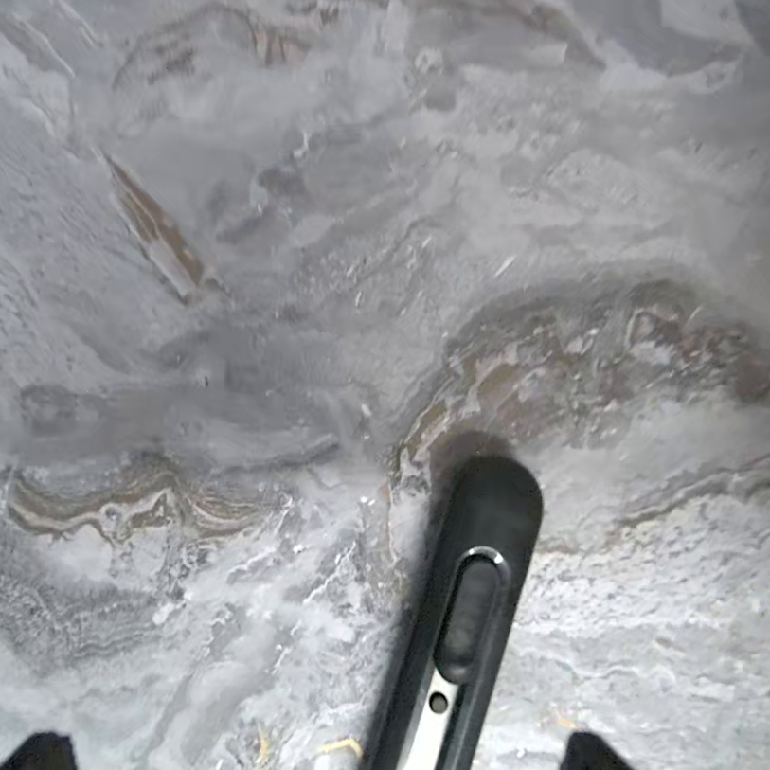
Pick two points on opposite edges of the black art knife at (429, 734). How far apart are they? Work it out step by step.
Real size ≈ 2.6 cm
Edges: (383, 721), (475, 748)
Apparent size = √((475 − 383)² + (748 − 721)²) = 96 px
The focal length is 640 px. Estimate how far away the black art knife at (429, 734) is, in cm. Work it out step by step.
Distance = focal length × real size ÷ apparent size = 640 × 2.6 ÷ 96 = 17.3 cm
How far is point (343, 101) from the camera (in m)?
0.20
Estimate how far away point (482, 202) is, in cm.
20.1
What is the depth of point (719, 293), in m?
0.20
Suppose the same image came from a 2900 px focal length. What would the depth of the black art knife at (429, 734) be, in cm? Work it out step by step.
Distance = focal length × real size ÷ apparent size = 2900 × 2.6 ÷ 96 = 78.5 cm
